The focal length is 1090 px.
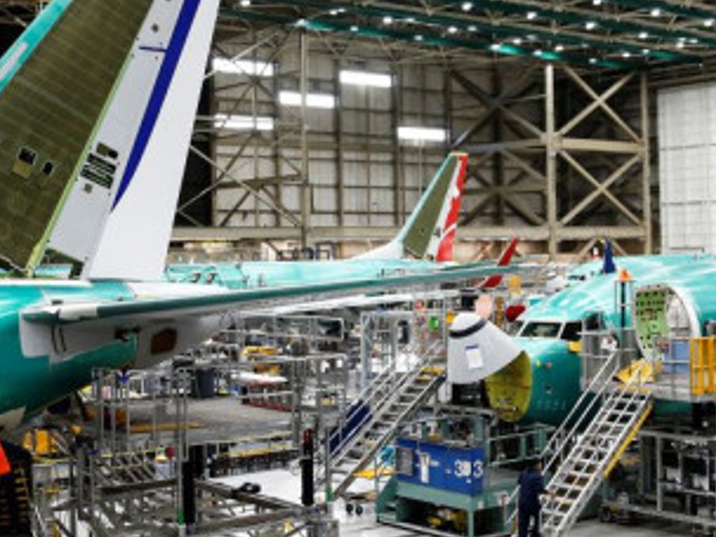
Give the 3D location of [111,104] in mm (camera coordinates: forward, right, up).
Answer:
(16261, -3590, 2400)

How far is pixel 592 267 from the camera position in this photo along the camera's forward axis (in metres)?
42.4

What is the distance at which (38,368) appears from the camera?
1564 centimetres

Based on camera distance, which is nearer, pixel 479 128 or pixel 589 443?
pixel 589 443

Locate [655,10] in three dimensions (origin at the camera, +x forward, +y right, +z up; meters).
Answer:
(52.46, 14.56, 12.57)

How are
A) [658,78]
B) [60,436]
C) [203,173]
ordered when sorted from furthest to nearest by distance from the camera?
[658,78] → [203,173] → [60,436]

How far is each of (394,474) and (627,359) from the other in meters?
5.84

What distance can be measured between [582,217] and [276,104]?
2762 cm

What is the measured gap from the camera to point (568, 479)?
23068 mm

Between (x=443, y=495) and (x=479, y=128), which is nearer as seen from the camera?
(x=443, y=495)

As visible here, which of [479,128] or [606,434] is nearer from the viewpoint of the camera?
[606,434]

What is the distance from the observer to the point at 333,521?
1928 cm

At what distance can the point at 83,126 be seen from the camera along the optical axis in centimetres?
1607

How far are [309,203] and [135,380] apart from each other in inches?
1508

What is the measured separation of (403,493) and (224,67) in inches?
1570

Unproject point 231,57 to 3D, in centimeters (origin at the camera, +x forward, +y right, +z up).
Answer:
(6200, -702, 1186)

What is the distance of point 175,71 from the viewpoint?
16.8 metres

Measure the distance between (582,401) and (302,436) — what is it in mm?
7029

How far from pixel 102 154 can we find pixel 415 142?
188 feet

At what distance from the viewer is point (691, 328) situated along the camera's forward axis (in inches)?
955

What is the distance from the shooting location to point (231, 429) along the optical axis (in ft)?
60.4

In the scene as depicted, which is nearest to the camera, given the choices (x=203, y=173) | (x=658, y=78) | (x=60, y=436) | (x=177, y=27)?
(x=177, y=27)

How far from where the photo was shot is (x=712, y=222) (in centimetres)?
6868
